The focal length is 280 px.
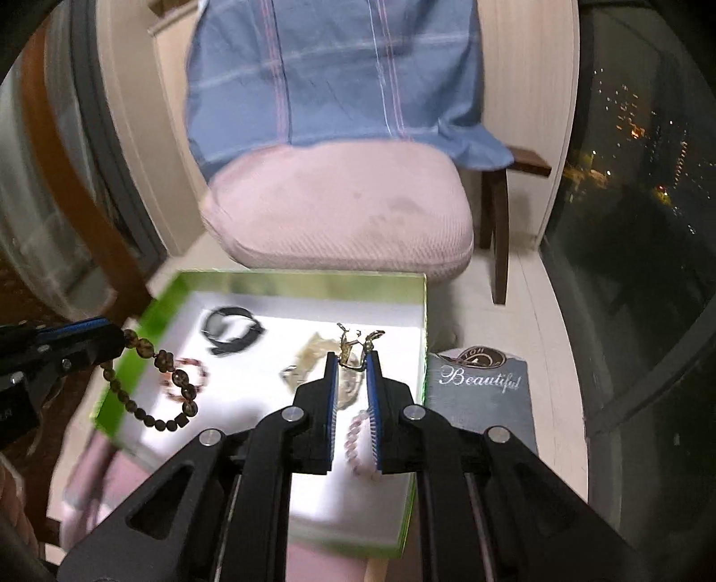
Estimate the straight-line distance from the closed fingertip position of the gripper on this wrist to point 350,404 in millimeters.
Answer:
113

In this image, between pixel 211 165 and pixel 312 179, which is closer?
pixel 312 179

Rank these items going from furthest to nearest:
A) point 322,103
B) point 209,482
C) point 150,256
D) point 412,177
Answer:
1. point 150,256
2. point 322,103
3. point 412,177
4. point 209,482

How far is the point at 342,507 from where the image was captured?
16.1 centimetres

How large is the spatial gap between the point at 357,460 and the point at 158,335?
0.24 m

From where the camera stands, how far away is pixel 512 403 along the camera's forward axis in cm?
20.8

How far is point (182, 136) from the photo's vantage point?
910 mm

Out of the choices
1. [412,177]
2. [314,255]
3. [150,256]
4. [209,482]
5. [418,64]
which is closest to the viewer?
[209,482]

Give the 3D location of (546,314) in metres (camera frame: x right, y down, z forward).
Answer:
(0.651, 0.080, 0.767)

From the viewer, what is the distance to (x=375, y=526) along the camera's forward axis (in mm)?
148

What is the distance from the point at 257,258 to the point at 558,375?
0.82m

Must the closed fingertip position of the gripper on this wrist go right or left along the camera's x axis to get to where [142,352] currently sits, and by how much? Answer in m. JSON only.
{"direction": "left", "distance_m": 0.122}

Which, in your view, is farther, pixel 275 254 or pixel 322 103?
pixel 322 103

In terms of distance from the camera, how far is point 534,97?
0.56m

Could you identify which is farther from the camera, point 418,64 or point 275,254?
point 418,64

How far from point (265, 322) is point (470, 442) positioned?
0.26m

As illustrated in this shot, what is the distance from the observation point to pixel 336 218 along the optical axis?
0.29m

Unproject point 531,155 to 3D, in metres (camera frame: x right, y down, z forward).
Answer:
(0.510, -0.391, 0.602)

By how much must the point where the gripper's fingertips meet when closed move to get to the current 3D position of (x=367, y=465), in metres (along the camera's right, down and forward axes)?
(0.009, 0.099, 0.054)

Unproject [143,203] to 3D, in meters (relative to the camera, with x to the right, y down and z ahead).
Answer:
(-0.952, -0.393, 0.933)

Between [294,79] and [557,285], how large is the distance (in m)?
1.14

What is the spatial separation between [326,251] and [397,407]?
205 millimetres

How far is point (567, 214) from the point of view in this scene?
75.5cm

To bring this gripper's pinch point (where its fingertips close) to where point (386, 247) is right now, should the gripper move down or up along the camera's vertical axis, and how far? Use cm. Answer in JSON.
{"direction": "up", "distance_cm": 7.8}

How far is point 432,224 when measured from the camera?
0.928 ft

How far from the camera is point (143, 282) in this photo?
0.26 meters

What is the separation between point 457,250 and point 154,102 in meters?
1.30
